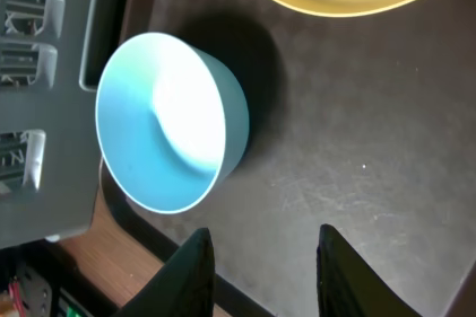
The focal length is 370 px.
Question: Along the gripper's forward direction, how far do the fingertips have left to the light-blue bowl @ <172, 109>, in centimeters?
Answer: 19.8 centimeters

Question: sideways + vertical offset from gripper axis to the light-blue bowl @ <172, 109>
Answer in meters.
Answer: 0.069 meters to the left; 0.040 meters down

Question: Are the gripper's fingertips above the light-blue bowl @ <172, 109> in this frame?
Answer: no

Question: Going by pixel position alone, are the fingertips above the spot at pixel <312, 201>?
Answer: no

